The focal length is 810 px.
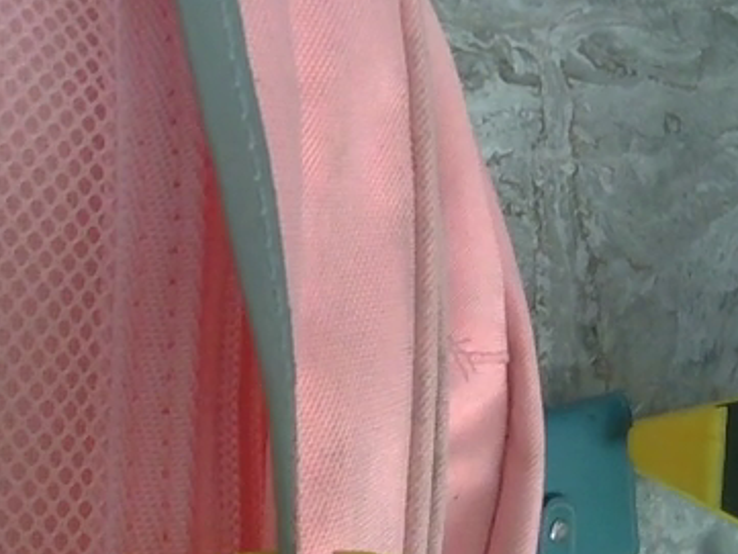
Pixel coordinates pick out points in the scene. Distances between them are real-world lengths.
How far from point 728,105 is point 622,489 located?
228 millimetres

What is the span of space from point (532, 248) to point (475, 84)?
72 millimetres

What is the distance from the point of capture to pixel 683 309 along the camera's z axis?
39.7 cm

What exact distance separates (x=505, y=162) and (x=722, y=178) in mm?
154

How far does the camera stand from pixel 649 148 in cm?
39.9

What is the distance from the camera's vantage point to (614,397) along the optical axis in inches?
13.25

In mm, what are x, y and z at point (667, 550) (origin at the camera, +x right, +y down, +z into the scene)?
(132, 122, 365)

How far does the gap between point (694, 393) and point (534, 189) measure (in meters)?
0.132

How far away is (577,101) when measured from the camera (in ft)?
1.225

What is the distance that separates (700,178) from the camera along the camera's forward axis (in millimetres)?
419

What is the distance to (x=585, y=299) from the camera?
35.7 centimetres

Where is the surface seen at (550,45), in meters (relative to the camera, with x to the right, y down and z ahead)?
(0.080, -0.103, 0.368)

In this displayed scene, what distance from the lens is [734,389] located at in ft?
1.350

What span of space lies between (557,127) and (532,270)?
68 mm

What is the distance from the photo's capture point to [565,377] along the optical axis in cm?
34.4

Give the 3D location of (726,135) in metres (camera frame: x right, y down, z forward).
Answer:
(0.186, -0.074, 0.438)

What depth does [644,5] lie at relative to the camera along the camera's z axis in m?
0.414
